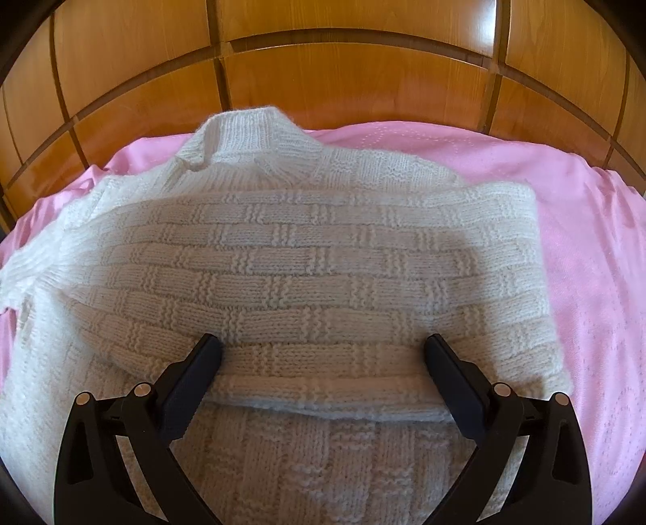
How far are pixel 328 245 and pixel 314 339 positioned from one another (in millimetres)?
46

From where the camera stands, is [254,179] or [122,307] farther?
[254,179]

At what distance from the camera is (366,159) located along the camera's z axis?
16.5 centimetres

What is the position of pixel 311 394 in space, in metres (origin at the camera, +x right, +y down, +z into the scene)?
(-0.005, 0.045, 0.084)

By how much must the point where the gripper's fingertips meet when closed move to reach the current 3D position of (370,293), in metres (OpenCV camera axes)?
(0.018, -0.027, -0.020)

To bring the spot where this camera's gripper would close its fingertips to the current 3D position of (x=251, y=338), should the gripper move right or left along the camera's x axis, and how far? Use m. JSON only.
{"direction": "left", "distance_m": 0.032}

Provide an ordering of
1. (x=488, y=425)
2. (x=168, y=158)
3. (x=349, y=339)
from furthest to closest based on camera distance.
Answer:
(x=168, y=158) > (x=349, y=339) > (x=488, y=425)

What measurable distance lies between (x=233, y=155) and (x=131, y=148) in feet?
0.799

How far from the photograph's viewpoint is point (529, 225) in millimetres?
115

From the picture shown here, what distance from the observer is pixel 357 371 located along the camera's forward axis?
91 millimetres

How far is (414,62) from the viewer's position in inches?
8.45

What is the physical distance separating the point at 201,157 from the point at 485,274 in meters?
0.222

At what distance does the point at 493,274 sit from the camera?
108 mm

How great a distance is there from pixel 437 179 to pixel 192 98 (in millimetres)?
329

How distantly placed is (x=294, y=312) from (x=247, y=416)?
4.8cm

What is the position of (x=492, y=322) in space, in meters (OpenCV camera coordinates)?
(0.078, 0.024, 0.099)

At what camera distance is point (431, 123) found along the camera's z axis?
0.281m

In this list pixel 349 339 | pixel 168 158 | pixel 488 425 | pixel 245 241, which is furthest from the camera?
pixel 168 158

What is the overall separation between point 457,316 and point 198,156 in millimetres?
220

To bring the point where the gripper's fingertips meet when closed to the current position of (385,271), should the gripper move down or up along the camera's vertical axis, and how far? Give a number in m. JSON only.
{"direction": "up", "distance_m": 0.036}

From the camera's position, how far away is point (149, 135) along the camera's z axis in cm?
28.5

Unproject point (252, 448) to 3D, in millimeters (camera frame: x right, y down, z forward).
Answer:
(-28, 68, 76)

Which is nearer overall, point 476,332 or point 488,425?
point 488,425

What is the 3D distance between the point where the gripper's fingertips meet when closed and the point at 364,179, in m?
0.104

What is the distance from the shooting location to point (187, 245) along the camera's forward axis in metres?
0.121

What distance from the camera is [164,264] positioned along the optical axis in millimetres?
115

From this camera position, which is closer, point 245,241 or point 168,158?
point 245,241
